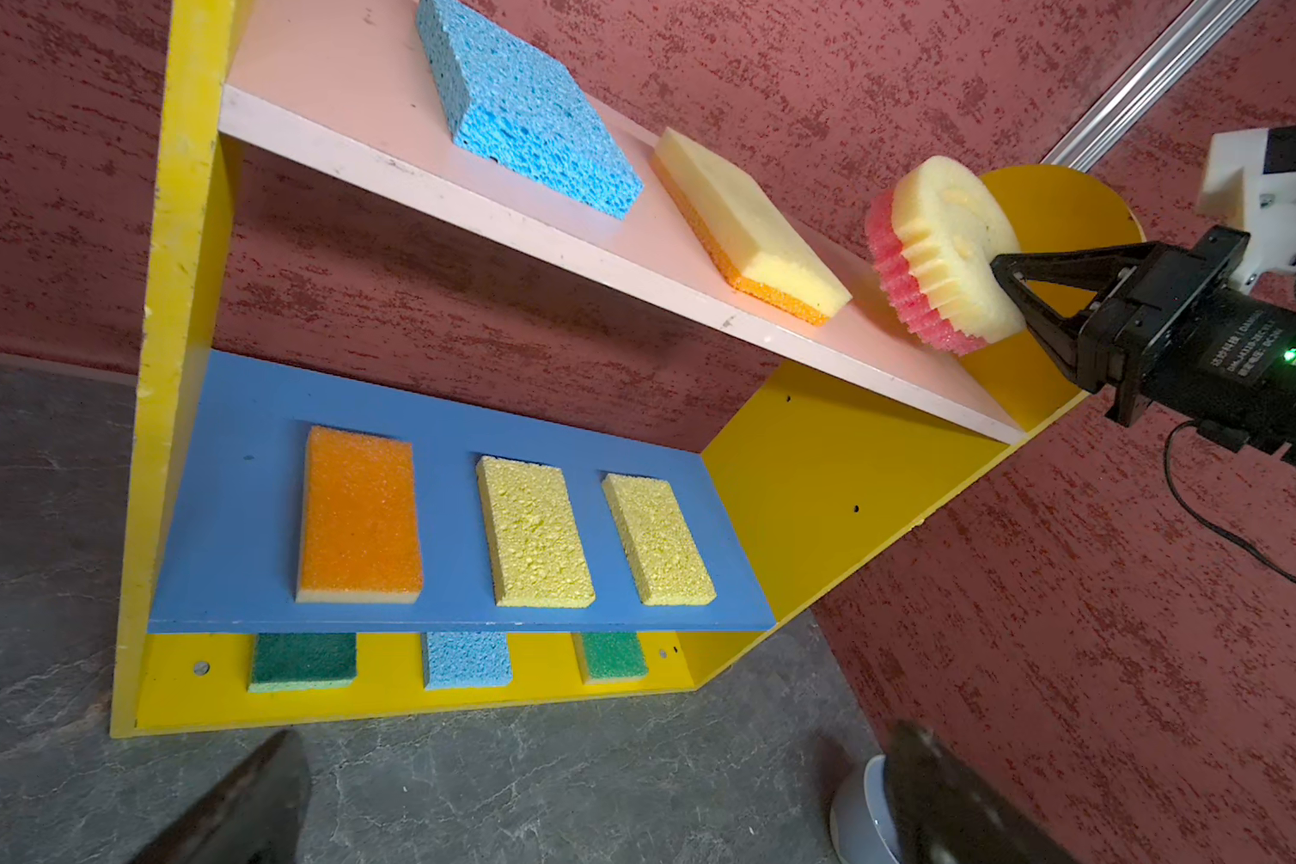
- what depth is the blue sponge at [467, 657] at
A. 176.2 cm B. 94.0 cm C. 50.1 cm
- C. 50.1 cm
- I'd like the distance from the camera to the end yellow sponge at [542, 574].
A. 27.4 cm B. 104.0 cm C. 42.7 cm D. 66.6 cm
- C. 42.7 cm
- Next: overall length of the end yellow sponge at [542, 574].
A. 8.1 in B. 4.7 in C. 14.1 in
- B. 4.7 in
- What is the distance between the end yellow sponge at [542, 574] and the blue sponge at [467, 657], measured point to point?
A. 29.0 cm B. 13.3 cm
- B. 13.3 cm
